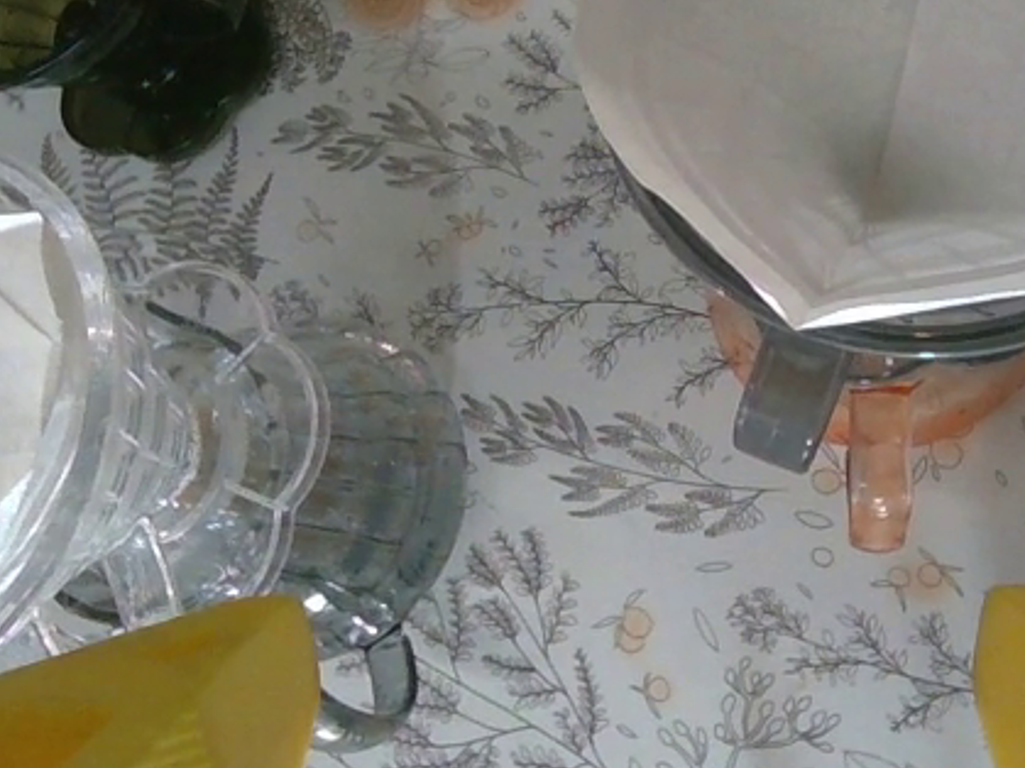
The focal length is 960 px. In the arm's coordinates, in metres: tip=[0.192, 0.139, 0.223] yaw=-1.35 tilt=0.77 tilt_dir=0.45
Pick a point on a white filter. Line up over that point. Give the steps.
White filter: pixel (921, 8)
Where the gripper would land: (792, 595)
Gap right in the picture ~ 0.042 m
Gap up in the picture ~ 0.110 m
Picture right, in the arm's axes = (cos(yaw), sin(yaw)) = (cos(-1.35), sin(-1.35)) = (0.219, -0.976)
Picture up, in the arm's axes = (-sin(yaw), cos(yaw)) = (0.976, 0.219)
Move = gap right * picture right + gap up * picture up = 0.042 * (0.219, -0.976) + 0.110 * (0.976, 0.219) = (0.117, -0.017) m
New position = tip + move = (0.192, 0.139) + (0.117, -0.017) = (0.309, 0.122) m
Length of the move = sqrt(0.117**2 + (-0.017)**2) = 0.118 m
Lined up before the move (within 0.02 m)? 0.118 >= 0.02, so no
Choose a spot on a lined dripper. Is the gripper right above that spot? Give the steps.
Lined dripper: pixel (113, 395)
Where the gripper would land: (792, 595)
Gap right in the picture ~ -0.098 m
Gap up in the picture ~ 0.037 m
Picture right, in the arm's axes = (cos(yaw), sin(yaw)) = (cos(-1.35), sin(-1.35)) = (0.219, -0.976)
Picture up, in the arm's axes = (-sin(yaw), cos(yaw)) = (0.976, 0.219)
Move = gap right * picture right + gap up * picture up = -0.098 * (0.219, -0.976) + 0.037 * (0.976, 0.219) = (0.015, 0.104) m
New position = tip + move = (0.192, 0.139) + (0.015, 0.104) = (0.207, 0.243) m
Length of the move = sqrt(0.015**2 + 0.104**2) = 0.105 m
Lined up (within 0.02 m)? 0.105 >= 0.02, so no
